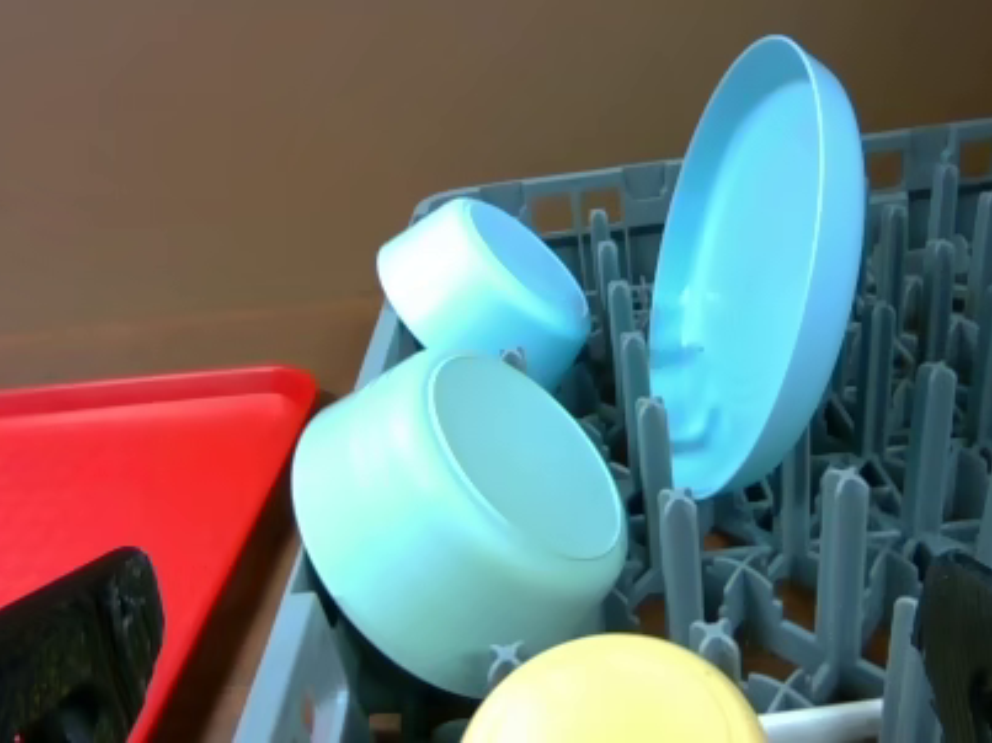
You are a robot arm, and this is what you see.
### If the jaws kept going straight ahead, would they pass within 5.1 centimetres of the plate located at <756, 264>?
nope

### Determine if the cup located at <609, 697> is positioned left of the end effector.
nope

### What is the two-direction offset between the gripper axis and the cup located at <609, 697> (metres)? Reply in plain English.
The in-plane displacement from the gripper axis to the cup located at <609, 697> amounts to 0.013 metres right and 0.060 metres down.

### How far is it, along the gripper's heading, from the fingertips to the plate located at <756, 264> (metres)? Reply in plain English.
The axial distance from the jaws to the plate located at <756, 264> is 0.259 metres.

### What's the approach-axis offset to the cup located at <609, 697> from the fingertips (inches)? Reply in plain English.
Projected onto the approach axis, the distance from the fingertips to the cup located at <609, 697> comes to 1.3 inches.

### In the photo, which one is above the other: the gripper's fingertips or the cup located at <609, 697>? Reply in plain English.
In the photo, the gripper's fingertips are above the cup located at <609, 697>.

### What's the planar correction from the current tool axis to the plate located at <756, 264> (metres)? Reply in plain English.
The sideways and vertical offset from the gripper's axis to the plate located at <756, 264> is 0.095 metres right and 0.063 metres down.

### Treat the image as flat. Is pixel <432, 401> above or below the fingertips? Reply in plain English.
In the image, pixel <432, 401> is above the fingertips.

